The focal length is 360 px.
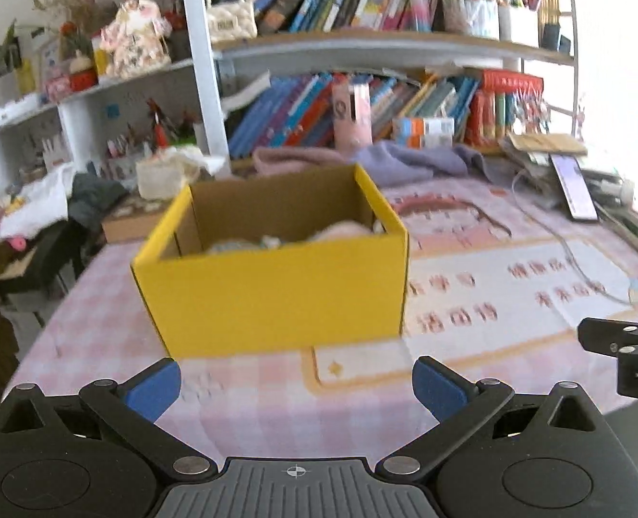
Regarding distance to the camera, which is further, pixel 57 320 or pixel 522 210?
pixel 522 210

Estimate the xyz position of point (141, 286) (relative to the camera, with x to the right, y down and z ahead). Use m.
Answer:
(-0.154, 0.023, 0.283)

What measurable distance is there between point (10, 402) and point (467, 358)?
34.2cm

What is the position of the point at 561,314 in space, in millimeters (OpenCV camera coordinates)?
(287, 62, 347)

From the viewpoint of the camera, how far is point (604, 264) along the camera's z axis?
16.65 inches

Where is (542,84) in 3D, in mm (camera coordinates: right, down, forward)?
(632, -494, 774)

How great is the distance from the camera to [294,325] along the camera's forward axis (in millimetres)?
321

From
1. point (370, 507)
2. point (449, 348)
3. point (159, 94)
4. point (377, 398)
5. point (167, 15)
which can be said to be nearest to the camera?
point (370, 507)

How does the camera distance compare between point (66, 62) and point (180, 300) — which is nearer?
point (180, 300)

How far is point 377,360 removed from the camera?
322 mm

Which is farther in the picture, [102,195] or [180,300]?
[102,195]

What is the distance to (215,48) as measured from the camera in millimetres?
631

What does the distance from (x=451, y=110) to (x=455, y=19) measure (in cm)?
23.8

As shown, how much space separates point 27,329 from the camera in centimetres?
98.2

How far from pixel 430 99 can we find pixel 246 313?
732mm

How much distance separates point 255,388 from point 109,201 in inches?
24.43

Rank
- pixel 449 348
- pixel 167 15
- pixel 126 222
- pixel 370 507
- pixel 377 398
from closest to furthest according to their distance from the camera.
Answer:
pixel 370 507 → pixel 377 398 → pixel 449 348 → pixel 126 222 → pixel 167 15

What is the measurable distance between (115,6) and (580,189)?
1.171m

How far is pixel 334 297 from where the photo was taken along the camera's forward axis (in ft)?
1.009

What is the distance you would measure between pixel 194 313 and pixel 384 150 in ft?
1.757

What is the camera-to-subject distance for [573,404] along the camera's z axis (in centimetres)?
7.2

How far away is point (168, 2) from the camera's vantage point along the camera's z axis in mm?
639

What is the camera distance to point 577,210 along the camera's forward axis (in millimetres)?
542
